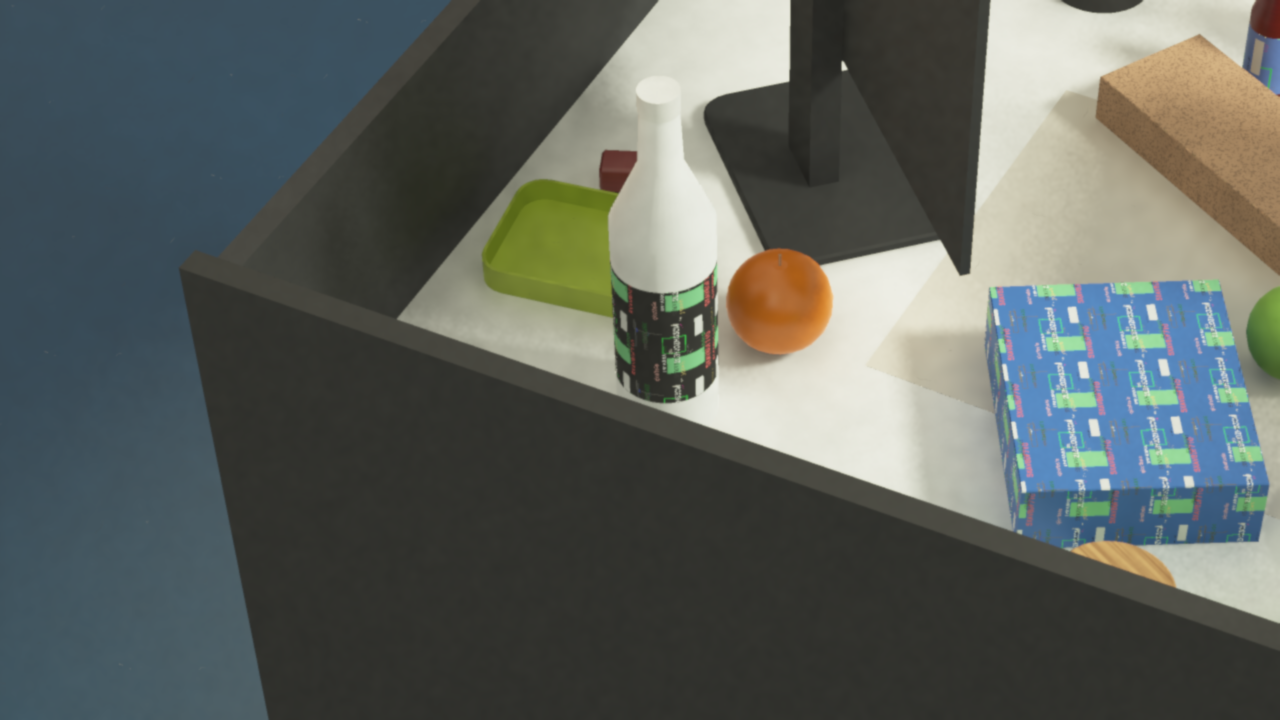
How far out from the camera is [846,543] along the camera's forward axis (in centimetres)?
169.7

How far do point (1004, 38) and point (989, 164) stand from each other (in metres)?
0.169

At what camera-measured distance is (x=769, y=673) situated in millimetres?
1823

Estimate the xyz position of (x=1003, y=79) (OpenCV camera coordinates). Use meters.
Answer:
(0.307, -0.237, 2.311)

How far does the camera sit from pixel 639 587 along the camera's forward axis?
6.001 feet

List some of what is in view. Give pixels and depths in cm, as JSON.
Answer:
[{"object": "monitor", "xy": [845, 160], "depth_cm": 222.6}, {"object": "box", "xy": [1123, 414], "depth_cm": 194.0}]

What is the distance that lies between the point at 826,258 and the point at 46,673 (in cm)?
121.8

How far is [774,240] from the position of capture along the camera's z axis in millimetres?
2159

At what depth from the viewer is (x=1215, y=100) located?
2.212 metres

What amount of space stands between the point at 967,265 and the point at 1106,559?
0.932ft

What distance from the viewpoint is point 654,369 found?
1.968 metres

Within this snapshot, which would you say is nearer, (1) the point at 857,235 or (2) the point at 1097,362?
(2) the point at 1097,362

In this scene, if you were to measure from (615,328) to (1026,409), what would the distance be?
0.984 ft

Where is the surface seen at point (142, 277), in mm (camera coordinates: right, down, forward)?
(-623, -103, 3423)

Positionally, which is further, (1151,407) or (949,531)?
(1151,407)

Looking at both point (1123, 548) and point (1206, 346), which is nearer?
point (1123, 548)

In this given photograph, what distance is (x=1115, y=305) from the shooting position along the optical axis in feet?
6.630

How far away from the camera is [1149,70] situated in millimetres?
2242
